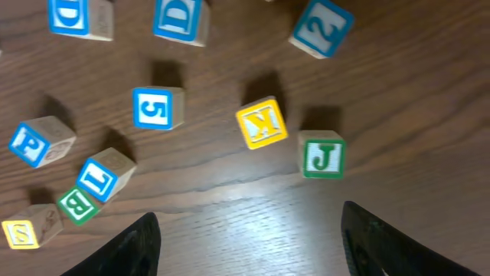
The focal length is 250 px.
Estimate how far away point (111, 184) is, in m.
0.21
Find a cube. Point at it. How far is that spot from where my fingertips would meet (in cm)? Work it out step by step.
Where the fingertips would meet: pixel (241, 228), depth ≈ 9.5 cm
Cube: pixel (43, 139), depth ≈ 20.2 cm
Forward = object depth - fingertip depth = 20.2 - 9.5 = 10.7 cm
Right of the fingertips ≈ -16.3 cm
Down from the fingertips ≈ -3.3 cm
Distance = √(forward² + right² + down²) = √(10.7² + (-16.3)² + (-3.3)²) = 19.8 cm
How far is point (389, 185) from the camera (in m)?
0.21
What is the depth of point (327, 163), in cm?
18.2
